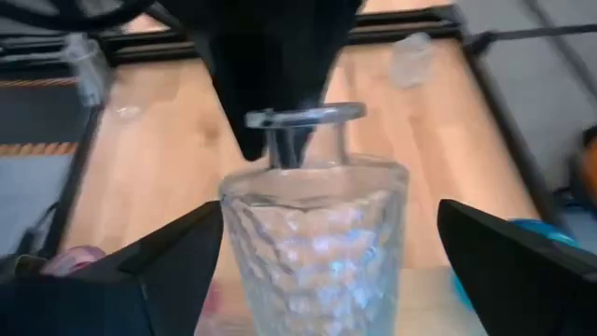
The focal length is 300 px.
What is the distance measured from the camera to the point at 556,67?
64.76 inches

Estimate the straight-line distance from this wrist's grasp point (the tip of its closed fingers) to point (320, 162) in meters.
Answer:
0.020

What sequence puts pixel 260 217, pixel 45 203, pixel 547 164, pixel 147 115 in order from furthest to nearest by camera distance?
1. pixel 547 164
2. pixel 147 115
3. pixel 45 203
4. pixel 260 217

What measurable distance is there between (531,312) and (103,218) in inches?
21.35

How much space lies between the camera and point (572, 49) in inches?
67.07

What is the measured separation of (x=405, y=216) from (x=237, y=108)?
0.395 m

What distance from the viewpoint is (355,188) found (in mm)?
103

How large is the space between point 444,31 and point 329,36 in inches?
24.77

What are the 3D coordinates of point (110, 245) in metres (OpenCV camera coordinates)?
(-0.279, 0.118, 0.452)

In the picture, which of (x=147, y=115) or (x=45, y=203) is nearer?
(x=45, y=203)

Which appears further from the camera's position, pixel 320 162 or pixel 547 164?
pixel 547 164

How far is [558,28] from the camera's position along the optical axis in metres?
1.790

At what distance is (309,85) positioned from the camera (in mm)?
108

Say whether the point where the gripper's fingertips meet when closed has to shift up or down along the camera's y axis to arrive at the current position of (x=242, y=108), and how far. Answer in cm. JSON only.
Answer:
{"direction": "up", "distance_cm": 4.0}

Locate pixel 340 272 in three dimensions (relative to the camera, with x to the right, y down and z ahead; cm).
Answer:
(1.4, 3.4, 9.8)

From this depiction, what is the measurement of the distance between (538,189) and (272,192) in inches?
19.72

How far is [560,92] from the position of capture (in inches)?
61.36

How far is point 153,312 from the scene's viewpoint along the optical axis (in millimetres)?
70

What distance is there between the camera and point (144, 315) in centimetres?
6.7

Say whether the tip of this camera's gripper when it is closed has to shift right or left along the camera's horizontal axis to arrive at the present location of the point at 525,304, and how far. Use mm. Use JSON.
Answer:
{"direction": "right", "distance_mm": 41}

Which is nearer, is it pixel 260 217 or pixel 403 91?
pixel 260 217

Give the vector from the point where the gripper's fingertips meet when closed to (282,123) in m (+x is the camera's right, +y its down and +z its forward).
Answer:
(-0.016, -0.034, 0.000)

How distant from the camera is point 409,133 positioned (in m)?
0.523

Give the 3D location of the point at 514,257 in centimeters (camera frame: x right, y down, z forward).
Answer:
(5.0, 2.1, 7.0)

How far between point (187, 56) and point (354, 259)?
0.641m

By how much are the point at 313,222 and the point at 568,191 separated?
1598 mm

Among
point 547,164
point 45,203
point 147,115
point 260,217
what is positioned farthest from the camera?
point 547,164
